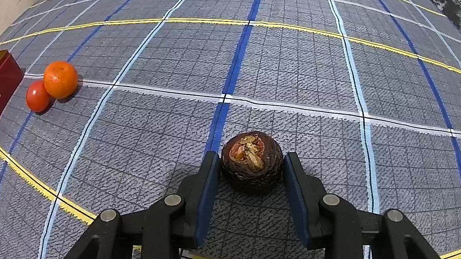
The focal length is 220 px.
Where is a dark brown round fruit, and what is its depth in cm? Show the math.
Location: (251, 157)
Endpoints: (229, 139), (274, 184)
Size in pixels = √((274 - 229)² + (184 - 139)²) = 64 px
Real size ≈ 3.3 cm
Depth = focal length · real size / size in pixels = 220 · 3.3 / 64 = 11.3 cm
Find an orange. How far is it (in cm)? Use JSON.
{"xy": [62, 78], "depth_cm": 14.3}
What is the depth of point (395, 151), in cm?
13.0
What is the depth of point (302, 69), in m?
0.181
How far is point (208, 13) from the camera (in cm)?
24.3
